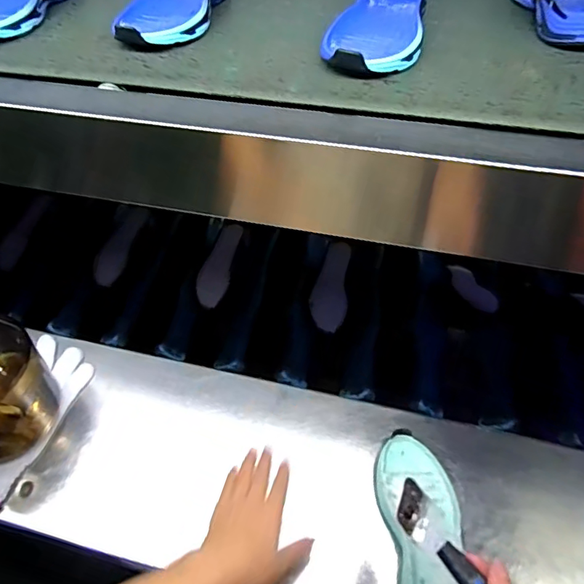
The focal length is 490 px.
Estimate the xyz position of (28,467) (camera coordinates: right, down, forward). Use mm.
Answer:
(-328, 211, 608)

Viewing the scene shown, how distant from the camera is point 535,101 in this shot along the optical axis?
1.299 ft

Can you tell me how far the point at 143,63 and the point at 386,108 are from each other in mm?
228

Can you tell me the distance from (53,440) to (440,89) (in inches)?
23.99

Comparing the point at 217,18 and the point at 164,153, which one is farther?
the point at 164,153

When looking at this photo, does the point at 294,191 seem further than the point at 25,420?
Yes

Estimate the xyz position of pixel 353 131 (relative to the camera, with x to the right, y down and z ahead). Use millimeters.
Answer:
(44, -120, 351)

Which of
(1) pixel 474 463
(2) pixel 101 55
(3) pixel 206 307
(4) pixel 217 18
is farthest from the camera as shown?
(3) pixel 206 307

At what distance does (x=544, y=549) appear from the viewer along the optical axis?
0.617 meters

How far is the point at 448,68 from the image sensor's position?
16.54 inches

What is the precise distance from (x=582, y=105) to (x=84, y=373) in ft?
2.135

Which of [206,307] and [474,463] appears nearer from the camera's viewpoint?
[474,463]

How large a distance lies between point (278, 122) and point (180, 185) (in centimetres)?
45.4

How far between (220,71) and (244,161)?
1.245 feet

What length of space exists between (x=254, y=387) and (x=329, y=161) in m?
0.386

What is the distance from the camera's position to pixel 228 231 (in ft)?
2.865

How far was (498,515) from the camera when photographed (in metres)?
0.629

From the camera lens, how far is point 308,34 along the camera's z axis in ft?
1.503

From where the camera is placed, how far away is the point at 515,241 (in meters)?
0.748

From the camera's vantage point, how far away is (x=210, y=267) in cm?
82.6

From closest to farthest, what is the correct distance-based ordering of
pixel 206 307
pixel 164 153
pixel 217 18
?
pixel 217 18, pixel 164 153, pixel 206 307

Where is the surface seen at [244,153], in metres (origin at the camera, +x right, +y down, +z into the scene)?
(-0.081, -0.236, 0.784)

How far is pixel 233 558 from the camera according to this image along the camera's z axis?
491 mm
